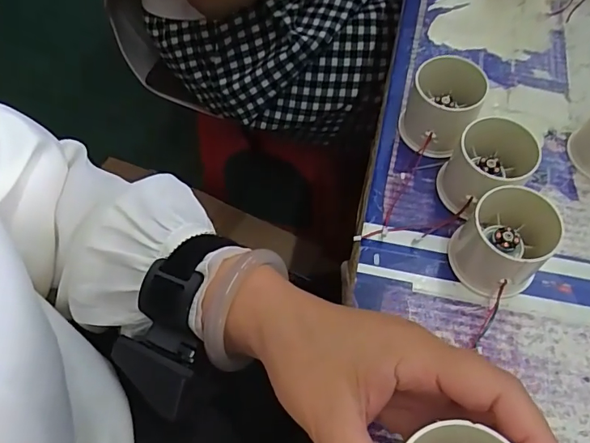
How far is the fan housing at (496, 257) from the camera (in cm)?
28.8
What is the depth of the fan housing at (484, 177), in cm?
31.0
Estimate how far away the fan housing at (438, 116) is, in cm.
33.4
